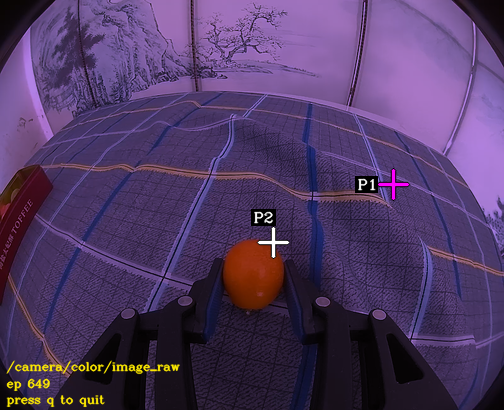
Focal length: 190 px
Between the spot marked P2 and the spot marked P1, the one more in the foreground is the spot marked P2.
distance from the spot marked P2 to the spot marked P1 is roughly 7.2 inches
